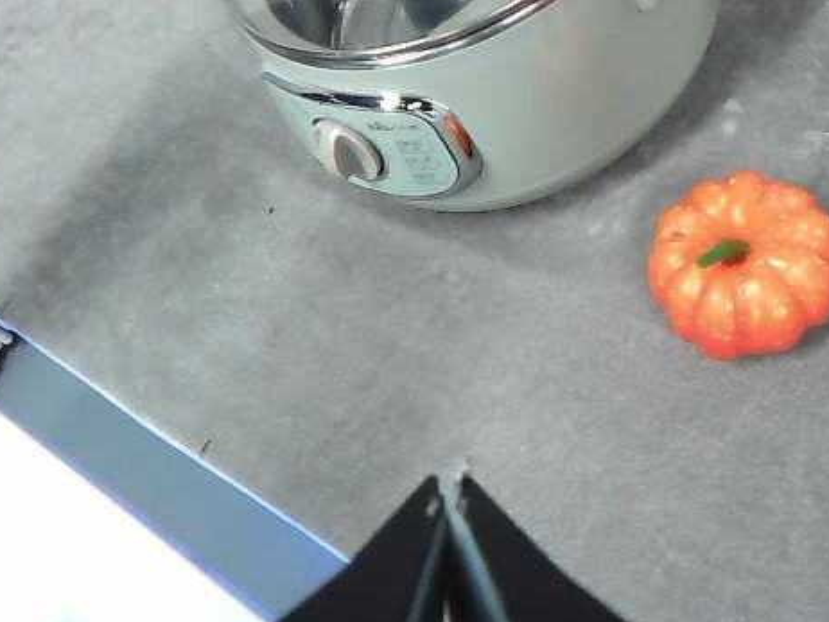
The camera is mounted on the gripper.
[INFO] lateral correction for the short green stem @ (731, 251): right
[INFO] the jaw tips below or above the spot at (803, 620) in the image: above
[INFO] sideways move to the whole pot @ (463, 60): right 0.7 cm
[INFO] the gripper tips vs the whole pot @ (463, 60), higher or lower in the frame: lower
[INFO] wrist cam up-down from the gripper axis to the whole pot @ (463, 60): up 5.9 cm
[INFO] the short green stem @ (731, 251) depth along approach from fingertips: 21.4 cm
